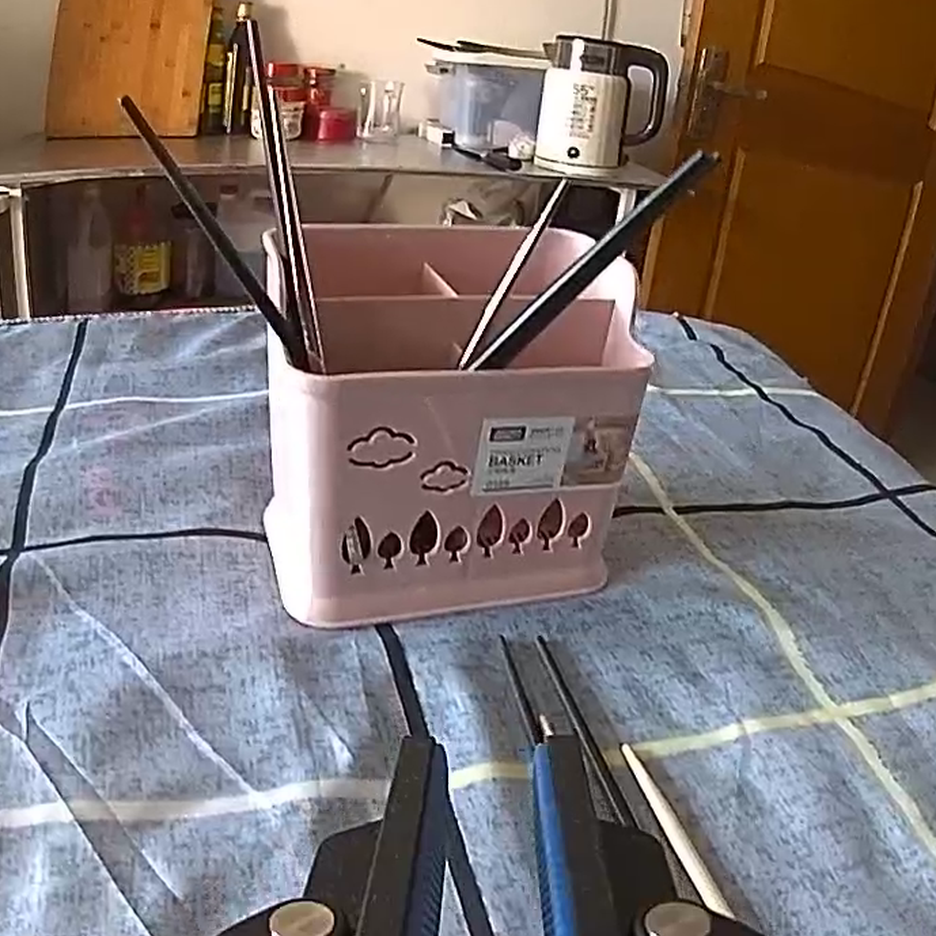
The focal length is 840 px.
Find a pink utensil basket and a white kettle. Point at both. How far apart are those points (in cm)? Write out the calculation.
Pink utensil basket: pixel (428, 492), depth ≈ 32.3 cm
White kettle: pixel (587, 75), depth ≈ 119.5 cm
Offset across the image ≈ 75.8 cm
Depth offset = 119.5 − 32.3 = 87.2 cm
Straight-line distance = √(offset across the image² + depth offset²) = √(75.8² + 87.2²) = 115.5 cm
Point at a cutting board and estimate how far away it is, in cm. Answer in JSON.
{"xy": [135, 14], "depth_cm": 122.0}
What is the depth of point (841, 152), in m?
1.491
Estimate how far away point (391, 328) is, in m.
0.323
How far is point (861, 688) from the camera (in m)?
0.339
